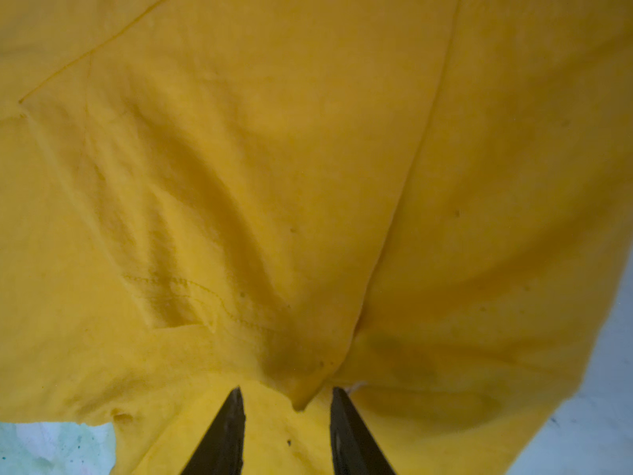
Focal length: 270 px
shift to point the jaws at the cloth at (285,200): Right: 0.00 meters, up: 0.06 meters.
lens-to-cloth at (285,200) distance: 0.10 meters.
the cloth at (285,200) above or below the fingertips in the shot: Above.
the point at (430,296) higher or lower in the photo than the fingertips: Higher.
